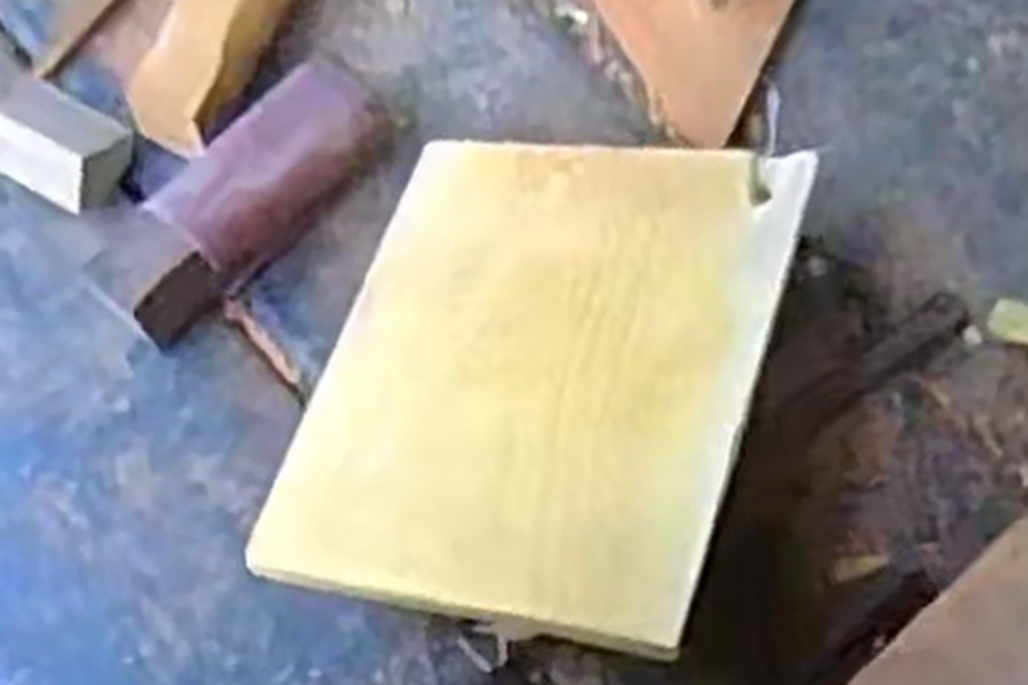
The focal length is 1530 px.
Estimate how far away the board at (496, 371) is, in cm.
65.6
